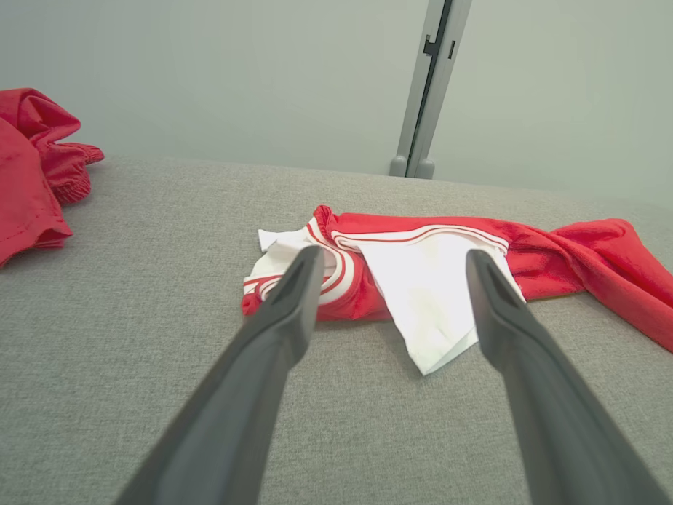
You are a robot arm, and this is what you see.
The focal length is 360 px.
Compute the depth of the spot at [241, 53] in camera coordinates.
68.8 centimetres
Work out how far the spot at [463, 9] is from the camera's viewpoint.
64.9 centimetres
Which object, the spot at [316, 126] or the spot at [31, 424], has more distance to the camera?
the spot at [316, 126]
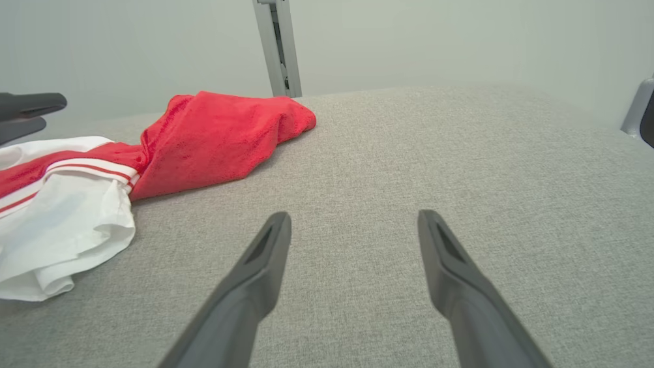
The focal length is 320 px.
Compute the depth of the spot at [216, 308] in camera coordinates.
7.1 centimetres
Work out how far the spot at [623, 109] is from the camera's viewpoint.
88.5 centimetres
Which object, the spot at [626, 293] or the spot at [278, 72], has more distance to the camera?
the spot at [278, 72]
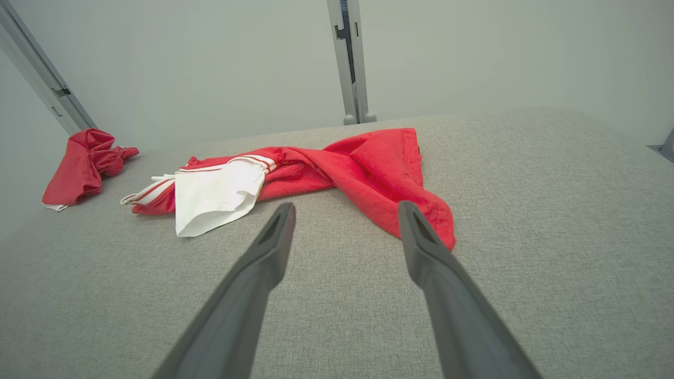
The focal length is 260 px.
Compute the depth of the spot at [563, 143] in camera coordinates.
36.6 centimetres
Work out how far the spot at [468, 325] is from the camera's viewpoint.
6.1 centimetres
Which object, the spot at [334, 170] or the spot at [435, 27], has more distance to the camera?
the spot at [435, 27]
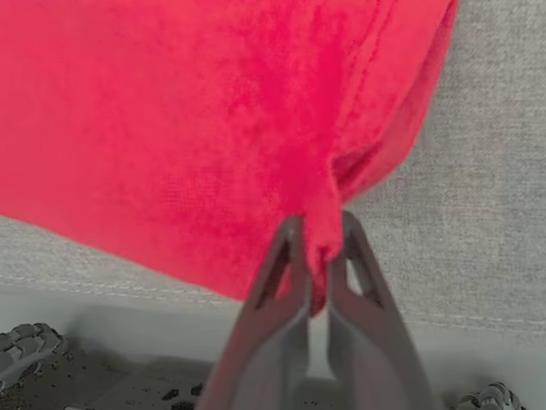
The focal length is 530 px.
Compute the depth of the spot at [442, 181] in camera coordinates.
15.8 centimetres
Work out how far the spot at [0, 249] is from the camera's viewpoint.
22.6 centimetres
